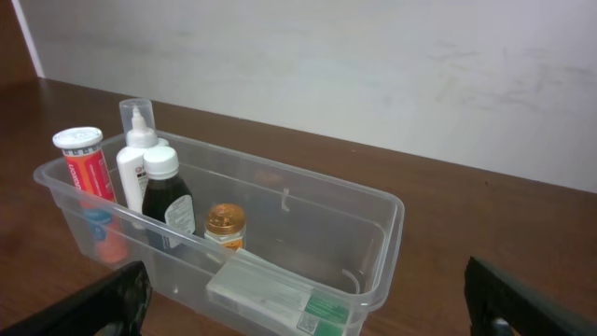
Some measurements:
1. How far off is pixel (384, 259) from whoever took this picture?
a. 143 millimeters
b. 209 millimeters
b
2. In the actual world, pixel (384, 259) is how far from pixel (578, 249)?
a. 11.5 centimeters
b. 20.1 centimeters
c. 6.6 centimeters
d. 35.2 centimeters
d
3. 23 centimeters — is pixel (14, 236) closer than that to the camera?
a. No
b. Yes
a
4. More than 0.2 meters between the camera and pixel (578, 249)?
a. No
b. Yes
b
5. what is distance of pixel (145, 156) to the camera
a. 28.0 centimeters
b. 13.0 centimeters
a
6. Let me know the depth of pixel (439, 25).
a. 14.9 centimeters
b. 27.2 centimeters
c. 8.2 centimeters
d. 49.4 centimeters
d
